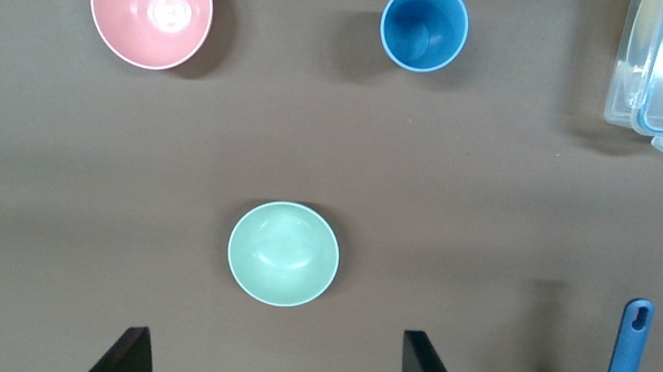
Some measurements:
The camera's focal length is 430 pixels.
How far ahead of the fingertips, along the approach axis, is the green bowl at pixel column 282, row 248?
40.7 centimeters.

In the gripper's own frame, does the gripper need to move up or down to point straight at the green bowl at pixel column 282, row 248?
Down.

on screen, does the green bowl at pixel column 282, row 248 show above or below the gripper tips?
Above.

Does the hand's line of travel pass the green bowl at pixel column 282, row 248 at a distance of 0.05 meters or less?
Nope.

